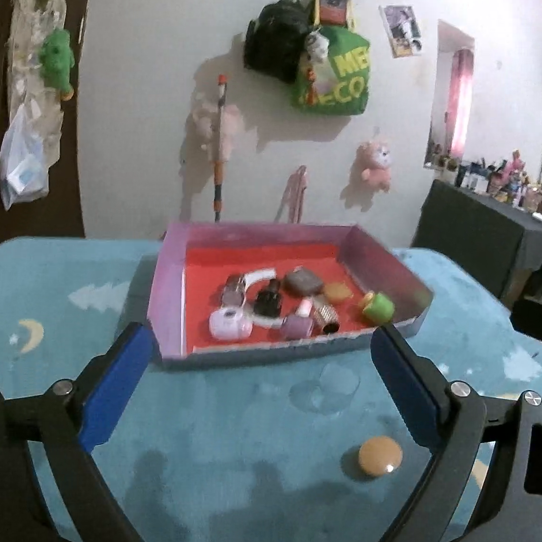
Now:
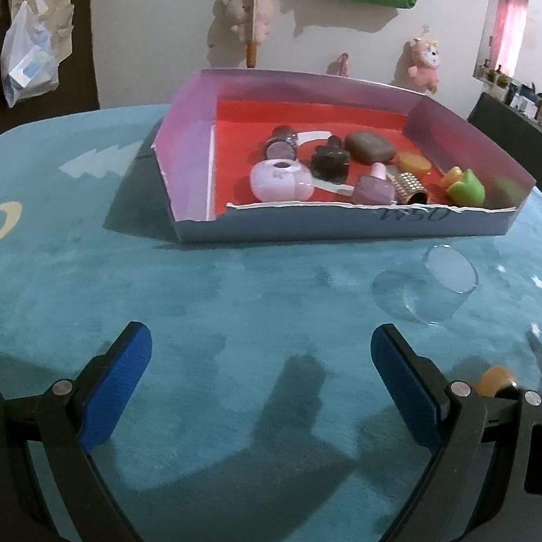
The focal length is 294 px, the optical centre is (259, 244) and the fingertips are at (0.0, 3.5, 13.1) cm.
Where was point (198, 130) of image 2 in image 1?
[173, 278]
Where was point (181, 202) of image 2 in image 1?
[164, 343]
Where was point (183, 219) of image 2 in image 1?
[166, 355]
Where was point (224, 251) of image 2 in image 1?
[193, 373]
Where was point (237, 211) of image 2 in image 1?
[199, 354]
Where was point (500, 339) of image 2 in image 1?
[393, 418]
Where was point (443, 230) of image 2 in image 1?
[349, 347]
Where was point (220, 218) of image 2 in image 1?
[189, 356]
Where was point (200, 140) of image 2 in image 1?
[175, 286]
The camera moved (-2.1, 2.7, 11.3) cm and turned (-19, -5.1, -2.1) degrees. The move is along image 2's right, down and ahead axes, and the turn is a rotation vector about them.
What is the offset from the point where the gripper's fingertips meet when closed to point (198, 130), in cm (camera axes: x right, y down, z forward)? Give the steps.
Match in image 1: (173, 278)
Lens distortion: too large to triangulate
Depth by eye ~ 27.2 cm
Right of the camera ~ -6.1 cm
Down from the camera ~ -11.3 cm
Offset = (right, down, depth) - fingertips = (-6.1, -11.3, 27.2) - (0.0, 3.5, 13.1) = (-6.1, -14.8, 14.1) cm
Would closing now pinch that exact spot? no
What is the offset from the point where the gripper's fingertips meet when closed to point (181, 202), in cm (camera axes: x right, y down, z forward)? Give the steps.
Match in image 1: (164, 343)
Lens distortion: too large to triangulate
Depth by eye ~ 18.5 cm
Right of the camera ~ -5.1 cm
Down from the camera ~ -2.7 cm
Offset = (right, down, depth) - fingertips = (-5.1, -2.7, 18.5) - (0.0, 3.5, 13.1) = (-5.1, -6.2, 5.4) cm
Would closing now pinch that exact spot? no
